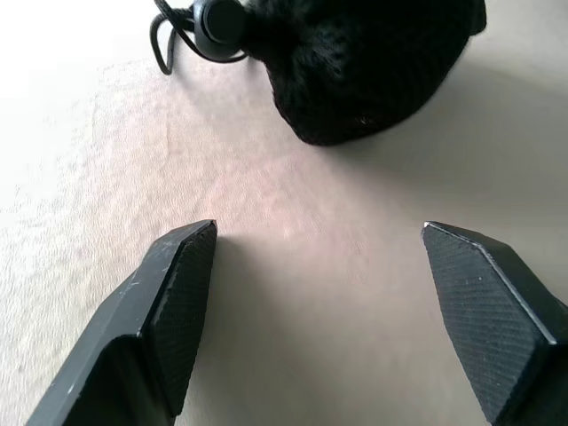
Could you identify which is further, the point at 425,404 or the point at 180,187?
the point at 180,187

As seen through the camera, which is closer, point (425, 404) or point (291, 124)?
point (425, 404)

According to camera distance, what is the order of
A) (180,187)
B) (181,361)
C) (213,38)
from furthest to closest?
(180,187) → (213,38) → (181,361)

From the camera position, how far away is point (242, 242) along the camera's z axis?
0.348 ft

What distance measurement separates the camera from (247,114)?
135 mm

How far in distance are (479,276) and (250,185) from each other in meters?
0.073

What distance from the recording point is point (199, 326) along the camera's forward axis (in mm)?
83

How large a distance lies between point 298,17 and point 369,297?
0.078 m

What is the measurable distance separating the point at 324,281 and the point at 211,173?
0.052 meters

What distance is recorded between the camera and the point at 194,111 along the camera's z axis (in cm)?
13.3

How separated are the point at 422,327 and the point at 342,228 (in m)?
0.037

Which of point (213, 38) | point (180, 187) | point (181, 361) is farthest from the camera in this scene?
point (180, 187)

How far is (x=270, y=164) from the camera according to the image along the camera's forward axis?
124mm

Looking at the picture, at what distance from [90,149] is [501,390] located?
13.0 cm

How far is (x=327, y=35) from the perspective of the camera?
8.9 centimetres

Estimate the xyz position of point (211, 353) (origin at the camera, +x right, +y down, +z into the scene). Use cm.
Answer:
(-1.8, 3.4, 8.5)

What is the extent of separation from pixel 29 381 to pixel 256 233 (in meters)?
0.066

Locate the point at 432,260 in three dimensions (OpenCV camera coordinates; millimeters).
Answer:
(41, 13, 97)

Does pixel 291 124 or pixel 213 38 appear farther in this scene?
pixel 291 124

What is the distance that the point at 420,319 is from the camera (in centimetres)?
9.6

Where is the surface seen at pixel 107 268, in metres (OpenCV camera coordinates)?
(-0.048, 0.015, 0.096)

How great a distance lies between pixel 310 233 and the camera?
0.110 metres

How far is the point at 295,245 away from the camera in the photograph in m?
0.107
